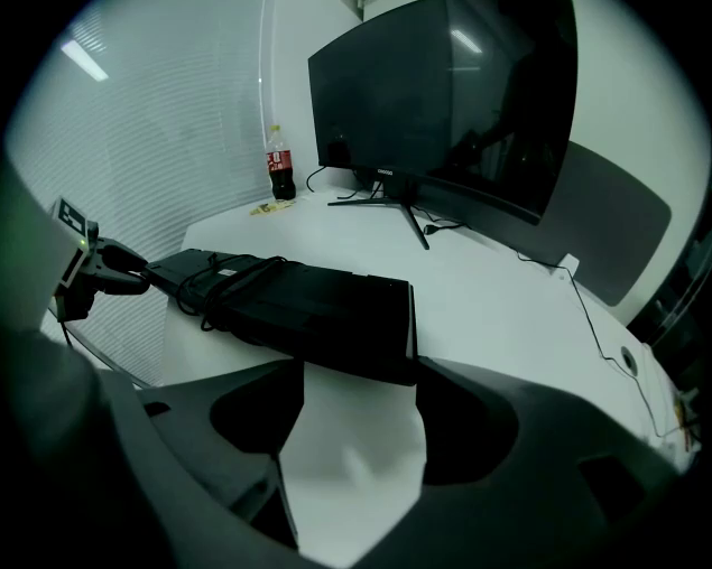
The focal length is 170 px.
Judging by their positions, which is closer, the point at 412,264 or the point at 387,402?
the point at 387,402

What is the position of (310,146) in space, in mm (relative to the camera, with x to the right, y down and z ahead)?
(-196, -582, 585)

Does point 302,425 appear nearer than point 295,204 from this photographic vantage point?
Yes

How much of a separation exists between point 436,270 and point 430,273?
0.054 feet

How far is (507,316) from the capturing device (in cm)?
17.7

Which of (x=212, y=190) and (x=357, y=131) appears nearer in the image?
(x=357, y=131)

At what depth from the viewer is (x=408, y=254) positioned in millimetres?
275

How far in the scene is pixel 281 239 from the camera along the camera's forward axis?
0.32 m

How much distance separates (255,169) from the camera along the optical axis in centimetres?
53.7

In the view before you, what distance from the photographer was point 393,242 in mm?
305

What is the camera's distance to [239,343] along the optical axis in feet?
0.53

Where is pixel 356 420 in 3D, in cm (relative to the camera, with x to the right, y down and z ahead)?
(0.0, 10.9, 11.5)

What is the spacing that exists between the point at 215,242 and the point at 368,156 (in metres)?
0.41

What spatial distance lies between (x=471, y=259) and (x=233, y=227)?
554mm

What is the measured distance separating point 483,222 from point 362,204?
12.93 inches

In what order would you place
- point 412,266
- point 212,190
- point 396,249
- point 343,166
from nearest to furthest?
point 412,266 → point 396,249 → point 343,166 → point 212,190

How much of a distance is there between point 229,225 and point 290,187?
246 millimetres

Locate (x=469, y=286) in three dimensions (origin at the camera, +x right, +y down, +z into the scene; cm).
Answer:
(16.4, 0.3, 21.9)

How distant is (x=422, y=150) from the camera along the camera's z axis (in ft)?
0.82

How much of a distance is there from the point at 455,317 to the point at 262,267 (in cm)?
21.4

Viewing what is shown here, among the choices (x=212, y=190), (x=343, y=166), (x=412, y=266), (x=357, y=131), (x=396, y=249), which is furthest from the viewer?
(x=212, y=190)

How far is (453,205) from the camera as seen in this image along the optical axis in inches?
14.44

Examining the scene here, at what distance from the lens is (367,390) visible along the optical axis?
5.26 inches
